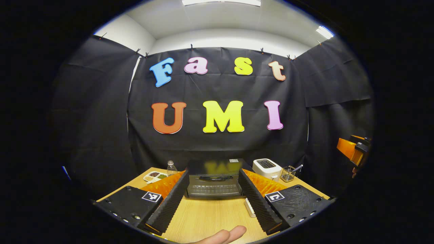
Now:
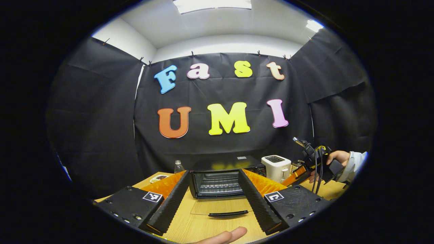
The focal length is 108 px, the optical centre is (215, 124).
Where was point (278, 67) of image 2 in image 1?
[281, 68]
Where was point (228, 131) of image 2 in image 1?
[222, 130]
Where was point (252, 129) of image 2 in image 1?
[246, 130]
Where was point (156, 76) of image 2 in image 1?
[151, 69]
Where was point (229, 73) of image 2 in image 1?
[229, 69]
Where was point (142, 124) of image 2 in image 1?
[136, 119]
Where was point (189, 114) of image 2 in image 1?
[184, 110]
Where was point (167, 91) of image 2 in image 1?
[162, 85]
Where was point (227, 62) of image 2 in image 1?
[227, 58]
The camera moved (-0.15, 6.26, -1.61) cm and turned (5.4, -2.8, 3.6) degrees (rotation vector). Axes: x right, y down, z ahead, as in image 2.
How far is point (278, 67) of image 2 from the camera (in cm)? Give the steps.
Same point in image 1: (281, 68)
Lens distortion: too large to triangulate
Depth ≈ 86.1 cm
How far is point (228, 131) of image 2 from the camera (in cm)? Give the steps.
Same point in image 1: (222, 130)
Lens distortion: small
Without the rotation = (222, 130) rotated by (-5.4, 2.8, -3.6) degrees = (228, 140)
Shift in y = 140 - 131 = 9 px, too small to triangulate
Depth ≈ 85.6 cm
